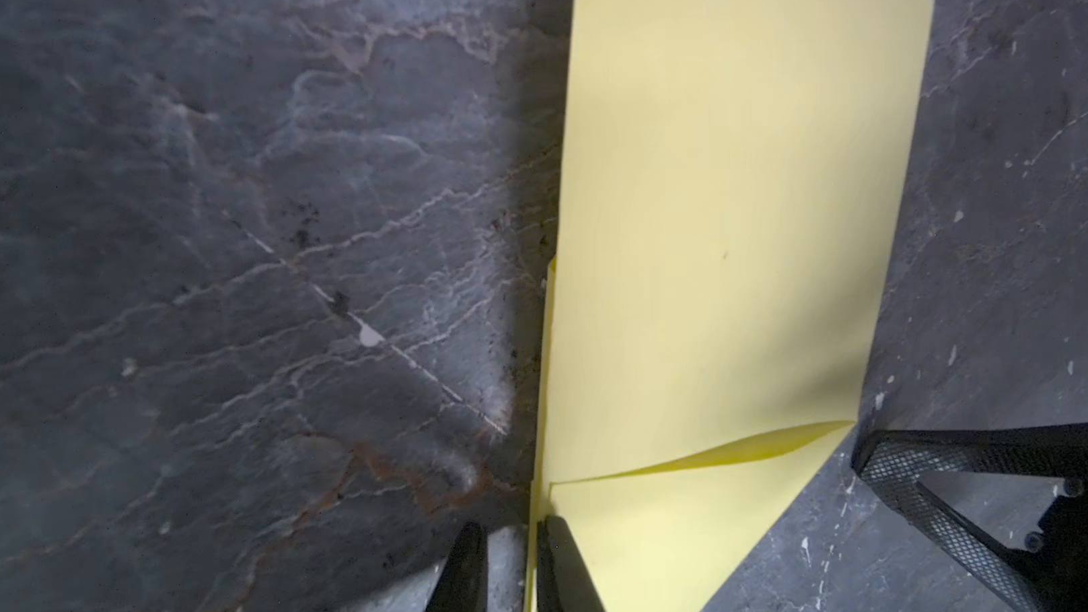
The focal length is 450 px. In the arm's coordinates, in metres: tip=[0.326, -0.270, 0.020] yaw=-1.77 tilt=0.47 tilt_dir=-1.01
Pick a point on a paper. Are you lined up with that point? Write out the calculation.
Paper: at (750, 46)
Spot straight below the gripper: (496, 528)
Gap right in the picture ≈ 0.052 m
Gap up in the picture ≈ 0.098 m
Picture right, in the arm's axes = (cos(yaw), sin(yaw)) = (cos(-1.77), sin(-1.77)) = (-0.198, -0.980)
Picture up, in the arm's axes = (-sin(yaw), cos(yaw)) = (0.980, -0.198)
Move = gap right × picture right + gap up × picture up = 0.052 × (-0.198, -0.980) + 0.098 × (0.980, -0.198) = (0.086, -0.070) m
Target = tip + move = (0.326, -0.270) + (0.086, -0.070) = (0.412, -0.340) m
Length of the move = √(0.086² + (-0.070)²) = 0.111 m
Lined up (within 0.02 m)? 0.111 ≥ 0.02, so no
